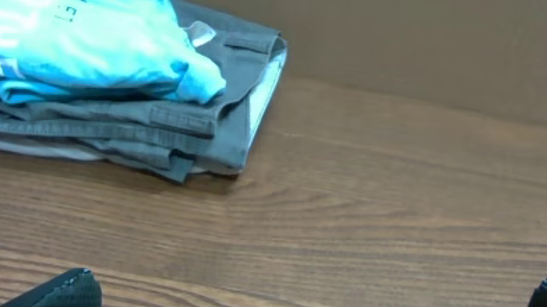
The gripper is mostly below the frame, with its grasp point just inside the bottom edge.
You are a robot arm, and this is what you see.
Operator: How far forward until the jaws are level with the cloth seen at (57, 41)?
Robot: 25.6cm.
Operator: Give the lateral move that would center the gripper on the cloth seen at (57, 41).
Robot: 19.2cm to the left.
